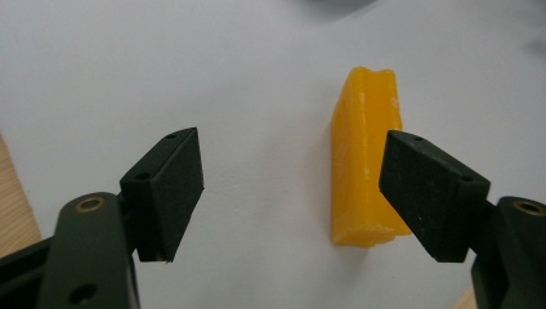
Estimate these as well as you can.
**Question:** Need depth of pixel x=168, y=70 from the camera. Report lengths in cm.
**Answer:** 25.7 cm

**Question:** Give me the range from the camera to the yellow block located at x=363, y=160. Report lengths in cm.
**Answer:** 15.5 cm

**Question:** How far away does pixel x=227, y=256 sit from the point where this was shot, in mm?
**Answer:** 190 mm

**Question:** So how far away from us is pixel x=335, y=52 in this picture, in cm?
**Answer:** 28.0 cm

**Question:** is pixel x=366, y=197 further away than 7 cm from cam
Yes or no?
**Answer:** yes

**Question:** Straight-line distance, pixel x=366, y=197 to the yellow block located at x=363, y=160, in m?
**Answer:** 0.022 m

